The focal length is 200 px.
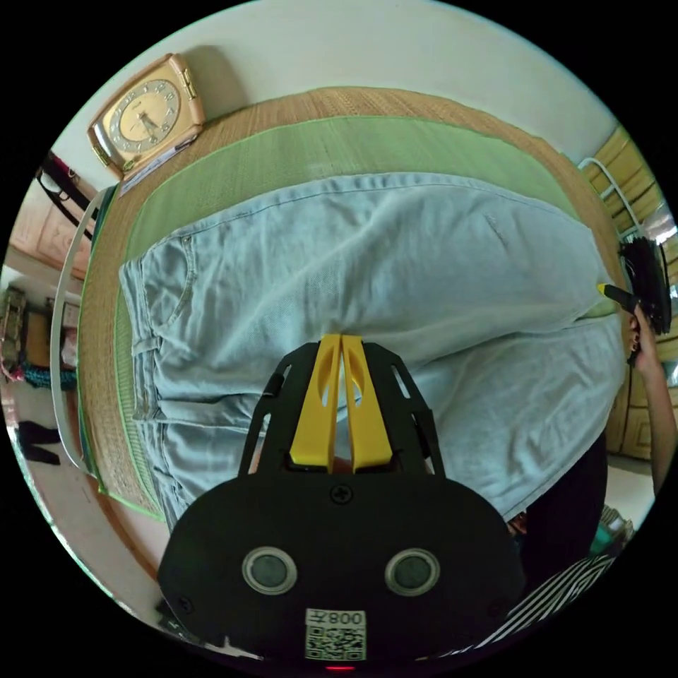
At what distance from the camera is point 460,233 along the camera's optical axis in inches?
9.50

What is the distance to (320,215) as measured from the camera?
245mm

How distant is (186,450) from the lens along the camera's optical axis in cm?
20.8

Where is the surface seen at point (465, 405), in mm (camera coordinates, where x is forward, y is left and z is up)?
(222, -161, -77)

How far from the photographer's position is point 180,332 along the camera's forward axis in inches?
9.03

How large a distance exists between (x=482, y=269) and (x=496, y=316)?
7.4 cm

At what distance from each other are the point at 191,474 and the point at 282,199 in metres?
0.430

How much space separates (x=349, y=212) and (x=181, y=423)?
0.387m

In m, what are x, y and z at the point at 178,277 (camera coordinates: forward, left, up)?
(0.239, 0.259, 0.108)

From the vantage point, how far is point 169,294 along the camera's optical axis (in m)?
0.237

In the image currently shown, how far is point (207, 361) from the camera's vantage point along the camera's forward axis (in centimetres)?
22.6

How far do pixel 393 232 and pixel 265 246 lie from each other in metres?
0.176

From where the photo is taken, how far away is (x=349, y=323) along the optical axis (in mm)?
227

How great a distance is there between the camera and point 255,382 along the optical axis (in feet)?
0.724

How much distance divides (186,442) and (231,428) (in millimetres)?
94

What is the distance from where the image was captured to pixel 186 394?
0.213 metres

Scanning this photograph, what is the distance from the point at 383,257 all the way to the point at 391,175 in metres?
0.169

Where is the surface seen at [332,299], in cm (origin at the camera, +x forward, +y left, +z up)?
(23.1, 1.0, 5.5)
